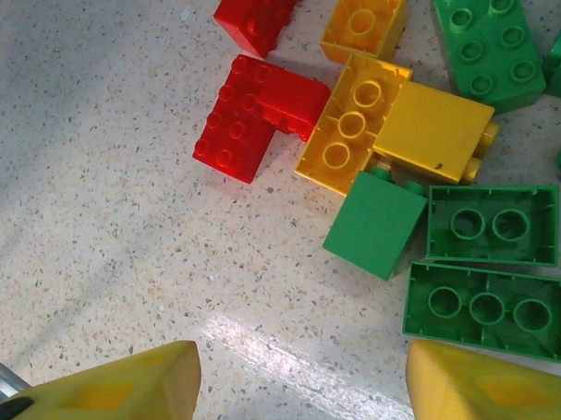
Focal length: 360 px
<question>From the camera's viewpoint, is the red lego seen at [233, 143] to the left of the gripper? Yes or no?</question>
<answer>Yes</answer>
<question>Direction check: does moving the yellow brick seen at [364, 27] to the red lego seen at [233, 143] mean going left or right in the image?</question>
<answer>Left</answer>
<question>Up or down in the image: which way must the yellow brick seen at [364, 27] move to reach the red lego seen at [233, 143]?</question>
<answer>Down</answer>
